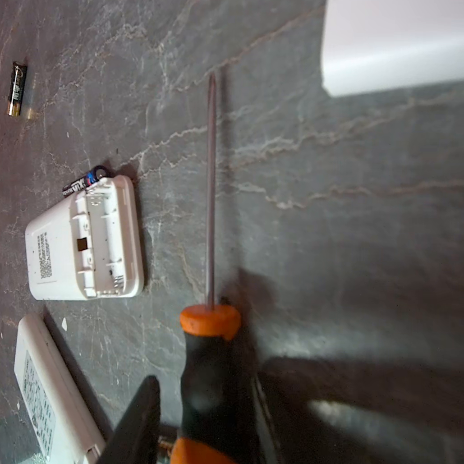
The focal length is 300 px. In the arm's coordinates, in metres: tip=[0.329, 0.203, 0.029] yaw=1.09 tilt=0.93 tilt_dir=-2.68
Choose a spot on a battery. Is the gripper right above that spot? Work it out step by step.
Battery: at (18, 75)
Going straight down, the gripper lands at: (197, 394)
Gap right in the image ~ -0.225 m
Gap up in the image ~ 0.171 m
Image right, in the arm's axes = (cos(yaw), sin(yaw)) = (cos(1.09), sin(1.09)) = (0.462, 0.887)
Image up, in the arm's axes = (-sin(yaw), cos(yaw)) = (-0.887, 0.462)
Move = gap right * image right + gap up * image up = -0.225 * (0.462, 0.887) + 0.171 * (-0.887, 0.462) = (-0.256, -0.121) m
New position = tip + move = (0.329, 0.203) + (-0.256, -0.121) = (0.073, 0.082) m
Length of the move = sqrt((-0.256)**2 + (-0.121)**2) = 0.283 m
Lined up (within 0.02 m)? 0.283 >= 0.02, so no
